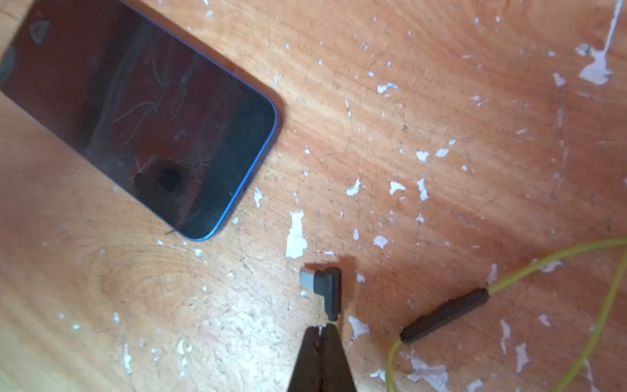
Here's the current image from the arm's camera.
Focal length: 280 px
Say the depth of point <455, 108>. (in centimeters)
Depth: 11.6 cm.
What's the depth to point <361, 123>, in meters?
It's roughly 0.123 m from the lens.
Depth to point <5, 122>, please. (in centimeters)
It's 16.0 cm away.
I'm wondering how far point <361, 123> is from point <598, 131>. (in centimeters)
It comes to 9.4 cm.
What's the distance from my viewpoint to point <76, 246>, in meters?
Its depth is about 0.149 m.
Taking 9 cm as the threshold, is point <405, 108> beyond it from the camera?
Yes
